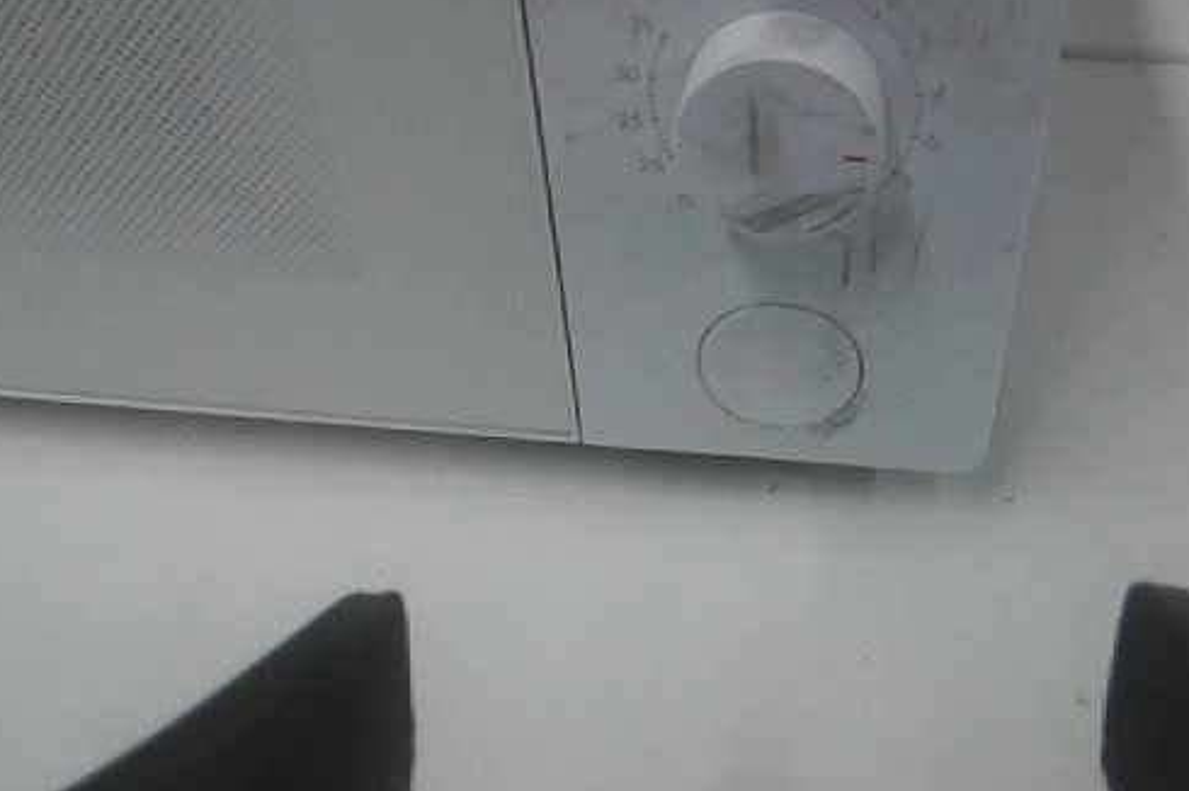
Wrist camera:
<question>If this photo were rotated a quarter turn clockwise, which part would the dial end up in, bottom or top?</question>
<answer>bottom</answer>
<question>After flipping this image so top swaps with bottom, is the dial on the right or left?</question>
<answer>right</answer>
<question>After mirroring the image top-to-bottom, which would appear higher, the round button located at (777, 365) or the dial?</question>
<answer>the round button</answer>
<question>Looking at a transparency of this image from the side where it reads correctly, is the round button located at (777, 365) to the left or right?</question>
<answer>right</answer>
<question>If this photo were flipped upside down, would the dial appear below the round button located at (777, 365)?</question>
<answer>yes</answer>
